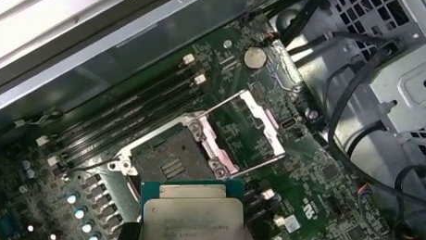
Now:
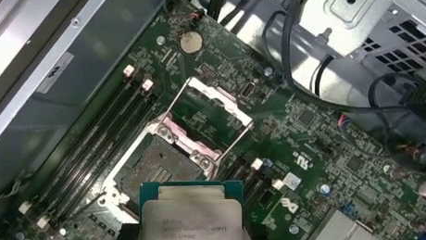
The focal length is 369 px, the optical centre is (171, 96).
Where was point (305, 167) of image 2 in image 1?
[309, 216]
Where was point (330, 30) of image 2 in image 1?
[395, 102]
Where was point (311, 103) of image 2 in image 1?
[340, 160]
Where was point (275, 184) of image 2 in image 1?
[276, 220]
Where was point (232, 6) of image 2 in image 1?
[304, 42]
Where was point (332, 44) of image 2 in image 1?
[391, 116]
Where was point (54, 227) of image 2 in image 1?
[61, 170]
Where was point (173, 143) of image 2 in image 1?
[199, 141]
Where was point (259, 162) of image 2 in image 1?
[271, 193]
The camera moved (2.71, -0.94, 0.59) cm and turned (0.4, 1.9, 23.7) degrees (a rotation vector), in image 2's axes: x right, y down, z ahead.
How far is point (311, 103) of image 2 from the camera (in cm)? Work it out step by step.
In image 1: (340, 160)
Lens distortion: small
Corrected for the turn = (340, 160) rotated by (-0.4, -1.9, -23.7) degrees = (338, 92)
Disparity in x = 338 - 311 = 27 px
Pixels from centre = 338 - 171 = 167 px
Depth = (focal length * move right - pixels from centre * move ahead) / disparity = (369 * 2.71 - 167 * 0.59) / 27 = (999.99 - 98.53) / 27 = 901.46 / 27 = 33.4 cm
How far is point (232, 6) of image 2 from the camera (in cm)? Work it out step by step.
In image 1: (304, 42)
Lens distortion: small
Corrected for the turn = (304, 42) rotated by (-0.4, -1.9, -23.7) degrees = (259, -1)
Disparity in x = 259 - 232 = 27 px
Pixels from centre = 259 - 171 = 88 px
Depth = (focal length * move right - pixels from centre * move ahead) / disparity = (369 * 2.71 - 88 * 0.59) / 27 = (999.99 - 51.92) / 27 = 948.07 / 27 = 35.1 cm
